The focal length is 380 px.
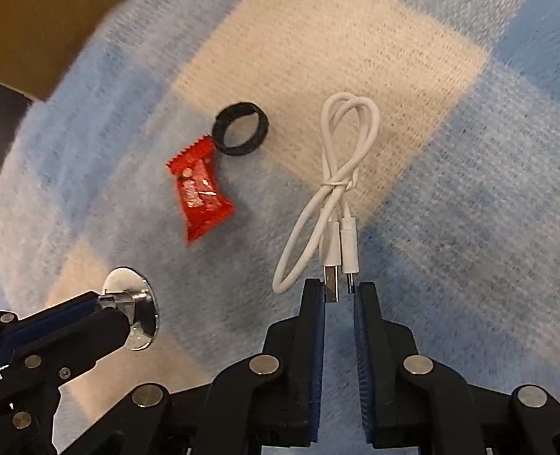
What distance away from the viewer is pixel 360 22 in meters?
0.160

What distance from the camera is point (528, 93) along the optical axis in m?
0.133

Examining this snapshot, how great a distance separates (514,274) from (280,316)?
0.343 feet

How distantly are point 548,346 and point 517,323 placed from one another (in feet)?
0.065

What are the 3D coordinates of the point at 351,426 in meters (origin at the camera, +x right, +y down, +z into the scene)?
(0.030, 0.093, 0.154)

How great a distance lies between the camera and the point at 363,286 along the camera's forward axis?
11.6cm

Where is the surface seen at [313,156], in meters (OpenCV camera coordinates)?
(0.015, -0.032, 0.165)

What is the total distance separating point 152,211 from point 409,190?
130mm

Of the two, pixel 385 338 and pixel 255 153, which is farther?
pixel 255 153

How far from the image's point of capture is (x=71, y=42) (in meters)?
0.211

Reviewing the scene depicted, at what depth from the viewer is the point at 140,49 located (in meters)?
0.203

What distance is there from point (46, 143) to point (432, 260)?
10.16 inches

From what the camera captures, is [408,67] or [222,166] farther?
[222,166]

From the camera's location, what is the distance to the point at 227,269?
17.7 cm

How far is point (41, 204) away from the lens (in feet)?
0.749

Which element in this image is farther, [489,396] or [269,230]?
[269,230]

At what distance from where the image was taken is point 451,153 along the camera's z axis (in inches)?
5.70

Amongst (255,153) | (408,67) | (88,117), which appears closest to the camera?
(408,67)

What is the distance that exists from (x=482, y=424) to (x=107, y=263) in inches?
7.91

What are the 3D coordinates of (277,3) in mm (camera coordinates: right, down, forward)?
(-5, -119, 175)

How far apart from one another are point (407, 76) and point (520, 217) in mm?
81

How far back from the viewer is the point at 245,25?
18.1 cm

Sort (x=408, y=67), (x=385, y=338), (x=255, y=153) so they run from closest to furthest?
(x=385, y=338) < (x=408, y=67) < (x=255, y=153)
